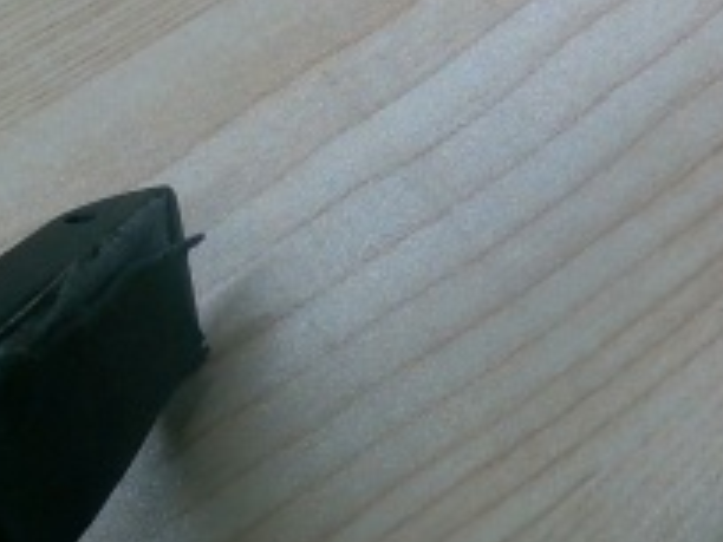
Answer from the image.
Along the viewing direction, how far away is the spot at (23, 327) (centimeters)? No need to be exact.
7 cm
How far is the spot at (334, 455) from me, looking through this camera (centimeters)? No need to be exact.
10 cm
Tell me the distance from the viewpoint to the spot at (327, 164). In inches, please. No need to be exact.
4 in
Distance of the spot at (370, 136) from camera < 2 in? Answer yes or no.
no
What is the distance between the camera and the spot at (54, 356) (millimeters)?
69 mm
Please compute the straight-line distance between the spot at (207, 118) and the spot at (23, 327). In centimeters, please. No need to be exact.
5 cm
